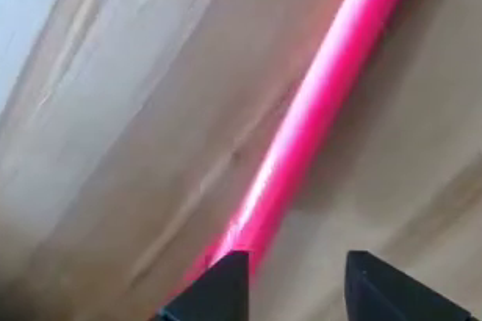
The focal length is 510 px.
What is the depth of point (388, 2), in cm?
10.7
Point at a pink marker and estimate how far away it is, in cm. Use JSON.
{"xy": [321, 104], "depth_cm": 11.5}
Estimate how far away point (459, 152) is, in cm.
12.0
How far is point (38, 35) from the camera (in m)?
0.135
